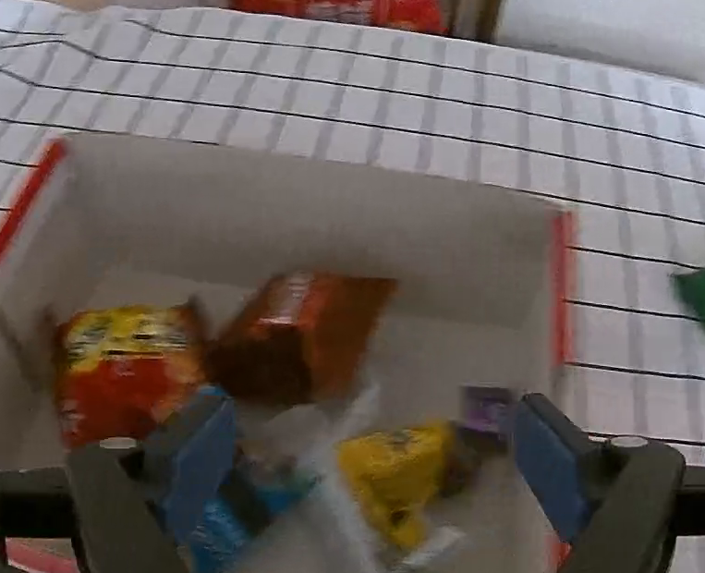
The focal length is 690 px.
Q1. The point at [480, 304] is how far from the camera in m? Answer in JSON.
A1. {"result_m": 0.395}

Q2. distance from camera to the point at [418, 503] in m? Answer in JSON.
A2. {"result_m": 0.317}

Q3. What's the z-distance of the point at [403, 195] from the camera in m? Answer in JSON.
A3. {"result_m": 0.347}

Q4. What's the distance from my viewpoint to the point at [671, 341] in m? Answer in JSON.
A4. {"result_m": 0.411}

